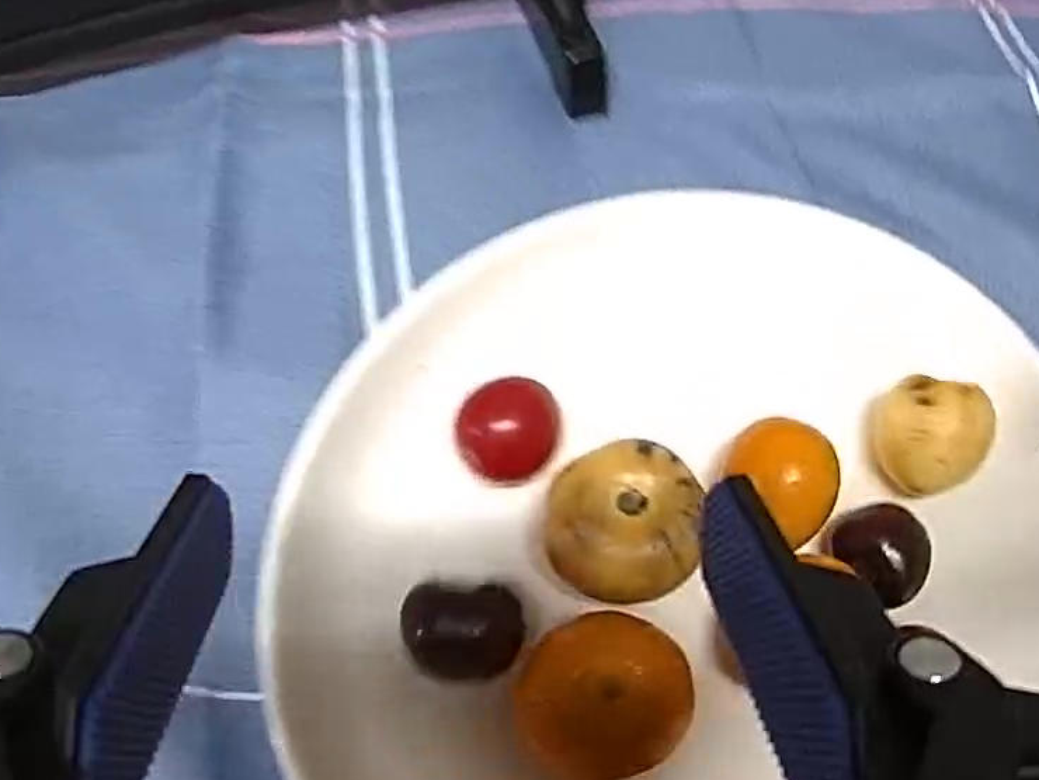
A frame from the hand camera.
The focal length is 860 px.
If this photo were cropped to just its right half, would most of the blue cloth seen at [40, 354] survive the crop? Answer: No
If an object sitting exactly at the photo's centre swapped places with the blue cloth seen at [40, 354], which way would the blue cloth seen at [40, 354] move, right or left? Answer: Right
